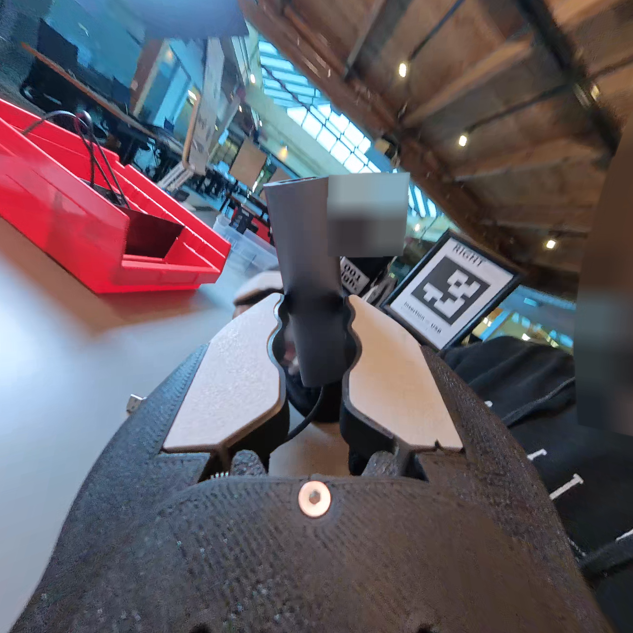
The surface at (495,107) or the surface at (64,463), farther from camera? surface at (495,107)
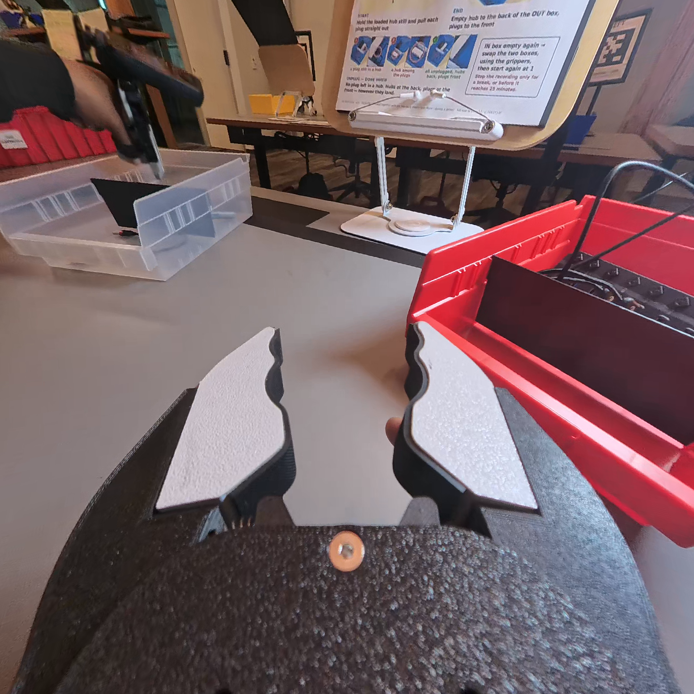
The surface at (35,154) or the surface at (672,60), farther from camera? surface at (672,60)
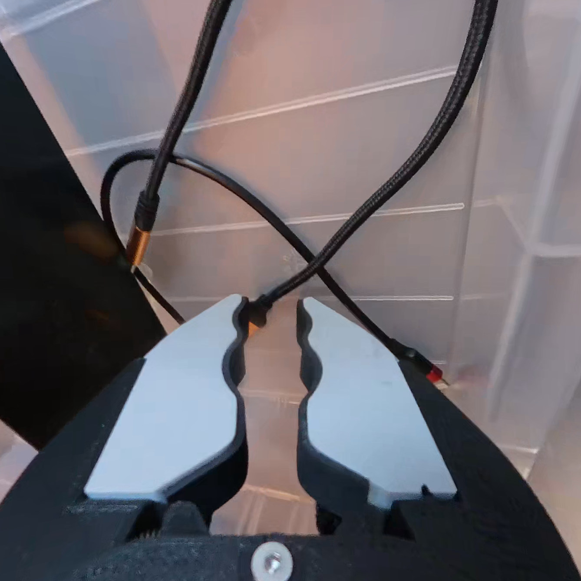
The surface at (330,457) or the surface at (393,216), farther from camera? surface at (393,216)
